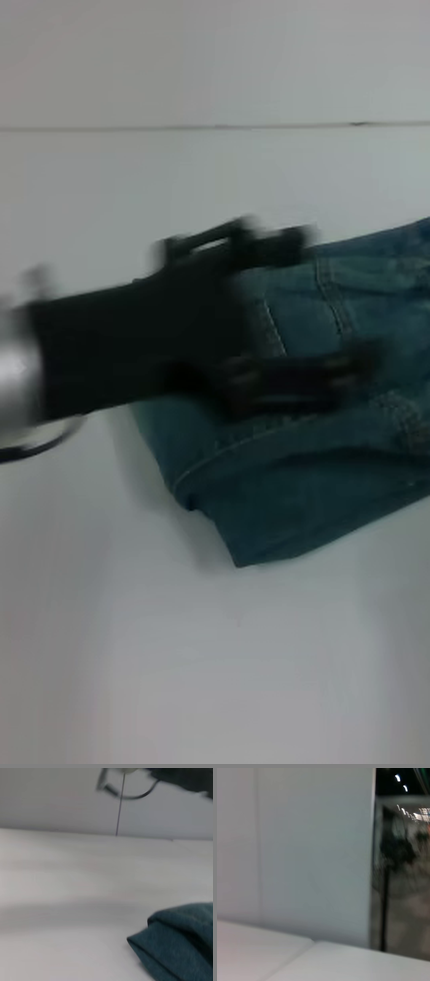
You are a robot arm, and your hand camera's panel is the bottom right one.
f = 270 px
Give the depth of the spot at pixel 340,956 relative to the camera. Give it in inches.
about 27.3 inches

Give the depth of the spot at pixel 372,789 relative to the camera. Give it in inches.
about 30.0 inches

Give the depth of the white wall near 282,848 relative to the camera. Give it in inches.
about 35.2 inches

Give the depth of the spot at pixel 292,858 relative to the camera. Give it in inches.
about 34.9 inches

